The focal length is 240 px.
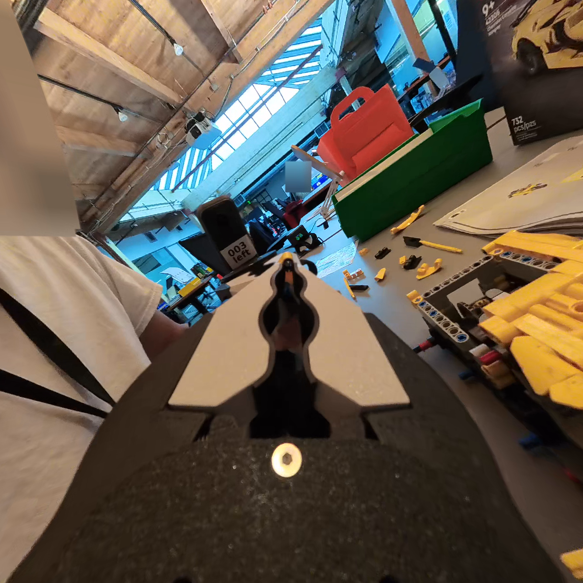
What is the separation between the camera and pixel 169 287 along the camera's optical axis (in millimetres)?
4559

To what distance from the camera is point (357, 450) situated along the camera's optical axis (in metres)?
0.051

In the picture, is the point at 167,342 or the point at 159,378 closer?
the point at 159,378

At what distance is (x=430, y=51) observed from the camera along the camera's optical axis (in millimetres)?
4410

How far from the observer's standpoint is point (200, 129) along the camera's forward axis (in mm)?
4165

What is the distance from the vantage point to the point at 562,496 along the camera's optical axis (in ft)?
0.337

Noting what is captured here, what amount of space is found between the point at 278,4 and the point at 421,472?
5.934 m

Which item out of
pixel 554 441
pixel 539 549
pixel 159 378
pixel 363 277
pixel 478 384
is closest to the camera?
pixel 539 549

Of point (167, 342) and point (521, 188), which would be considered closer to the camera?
point (521, 188)

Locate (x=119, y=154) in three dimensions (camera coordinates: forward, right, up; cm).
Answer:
(410.0, -288.9, 229.8)

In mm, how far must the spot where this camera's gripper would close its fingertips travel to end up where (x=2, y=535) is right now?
260

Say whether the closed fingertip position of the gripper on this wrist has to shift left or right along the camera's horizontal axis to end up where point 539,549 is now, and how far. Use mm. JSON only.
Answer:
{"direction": "right", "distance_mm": 43}

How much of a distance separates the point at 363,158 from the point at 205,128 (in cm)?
438.7

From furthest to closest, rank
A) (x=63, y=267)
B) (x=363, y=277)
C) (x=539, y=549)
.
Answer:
(x=363, y=277), (x=63, y=267), (x=539, y=549)

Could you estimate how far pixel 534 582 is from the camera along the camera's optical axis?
1.52 inches

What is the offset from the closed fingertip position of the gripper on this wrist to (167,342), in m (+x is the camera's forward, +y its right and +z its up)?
(0.261, -0.209, -0.102)

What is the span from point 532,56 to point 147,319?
66.3 cm

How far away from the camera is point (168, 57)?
3.531 m

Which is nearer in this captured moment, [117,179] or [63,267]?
[63,267]

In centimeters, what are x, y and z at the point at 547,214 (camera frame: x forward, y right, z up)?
(22.9, 23.9, 7.2)

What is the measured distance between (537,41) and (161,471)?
1.857 feet

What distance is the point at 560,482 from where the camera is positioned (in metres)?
0.106

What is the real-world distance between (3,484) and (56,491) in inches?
1.32

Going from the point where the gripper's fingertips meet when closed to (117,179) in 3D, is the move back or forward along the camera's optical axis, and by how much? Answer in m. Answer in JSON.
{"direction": "forward", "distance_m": 4.788}

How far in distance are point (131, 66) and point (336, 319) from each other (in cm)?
475.1

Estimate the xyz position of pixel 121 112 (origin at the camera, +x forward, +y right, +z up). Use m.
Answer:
(3.584, -2.498, 2.618)

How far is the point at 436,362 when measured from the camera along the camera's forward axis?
0.623 feet
